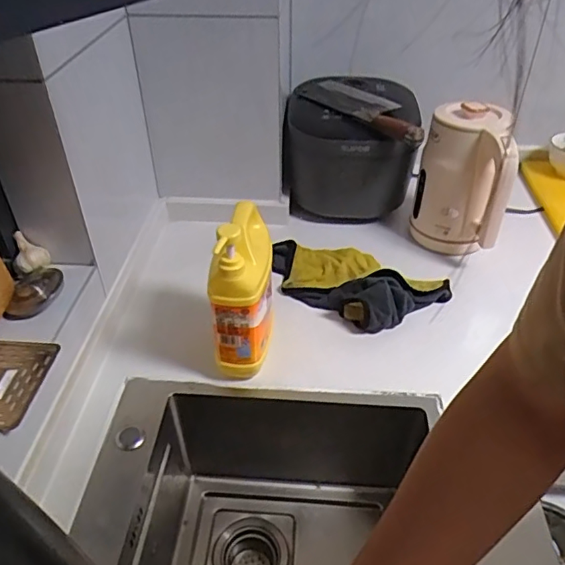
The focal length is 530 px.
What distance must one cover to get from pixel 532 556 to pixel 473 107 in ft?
2.32

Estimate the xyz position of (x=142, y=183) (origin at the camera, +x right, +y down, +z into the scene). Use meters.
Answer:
(-0.357, -0.252, 1.343)

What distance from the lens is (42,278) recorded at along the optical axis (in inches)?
28.89

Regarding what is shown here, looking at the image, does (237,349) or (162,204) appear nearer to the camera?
(237,349)

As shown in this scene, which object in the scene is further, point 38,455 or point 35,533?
point 38,455

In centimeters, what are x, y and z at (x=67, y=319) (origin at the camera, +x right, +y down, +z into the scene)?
(-30.2, 5.2, 74.3)

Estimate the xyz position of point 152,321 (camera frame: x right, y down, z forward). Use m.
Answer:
(-0.218, 0.065, 0.887)

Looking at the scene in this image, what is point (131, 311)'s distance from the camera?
872 mm

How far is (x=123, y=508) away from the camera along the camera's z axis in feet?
2.12

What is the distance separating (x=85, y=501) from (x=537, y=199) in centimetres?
106.3

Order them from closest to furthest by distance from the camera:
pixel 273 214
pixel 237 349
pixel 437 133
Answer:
pixel 237 349, pixel 437 133, pixel 273 214

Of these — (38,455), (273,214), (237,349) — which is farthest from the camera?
(273,214)

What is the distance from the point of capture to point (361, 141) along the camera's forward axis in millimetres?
964

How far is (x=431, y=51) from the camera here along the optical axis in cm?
129.4

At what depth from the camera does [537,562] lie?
0.52 metres

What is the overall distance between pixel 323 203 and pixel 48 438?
2.358 ft

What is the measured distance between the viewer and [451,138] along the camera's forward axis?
909 millimetres

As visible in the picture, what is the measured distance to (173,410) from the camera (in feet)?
2.49

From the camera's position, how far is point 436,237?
3.295ft

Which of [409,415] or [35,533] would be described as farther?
[409,415]

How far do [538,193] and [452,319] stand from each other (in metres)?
0.35

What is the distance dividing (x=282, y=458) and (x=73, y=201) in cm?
54.6

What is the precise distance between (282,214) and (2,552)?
0.95 m
